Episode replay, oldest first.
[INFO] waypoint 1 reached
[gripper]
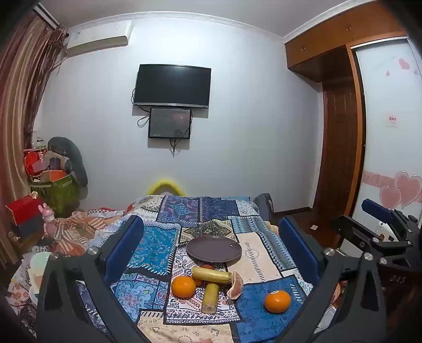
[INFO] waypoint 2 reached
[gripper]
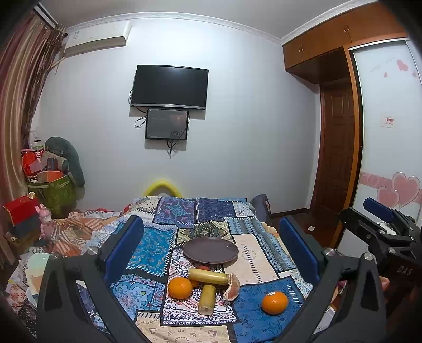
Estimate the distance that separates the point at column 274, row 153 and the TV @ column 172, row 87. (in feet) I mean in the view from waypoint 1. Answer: 4.4
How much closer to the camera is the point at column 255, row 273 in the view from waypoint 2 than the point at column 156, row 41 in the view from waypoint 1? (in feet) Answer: 2.7
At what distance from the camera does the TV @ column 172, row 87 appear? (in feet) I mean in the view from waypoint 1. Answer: 4.4
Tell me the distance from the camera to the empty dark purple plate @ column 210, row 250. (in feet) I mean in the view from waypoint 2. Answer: 1.7
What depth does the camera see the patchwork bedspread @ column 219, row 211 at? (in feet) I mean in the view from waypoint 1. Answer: 2.7
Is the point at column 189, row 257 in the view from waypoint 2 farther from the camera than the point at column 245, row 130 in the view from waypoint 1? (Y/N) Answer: N
